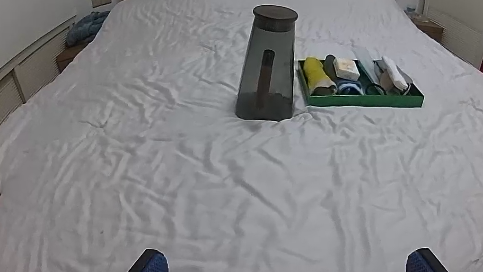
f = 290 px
Check whether the width of the tall smoky-grey container near (265, 94) is under 200 mm. Write 1 for yes and 0 for no.

1

need distance the tall smoky-grey container near (265, 94) to the green tray near (415, 98)
(in millimeters) Just the number.

435

I want to know how far the green tray near (415, 98) is from the camera. (in millimeters) Just the number.

752

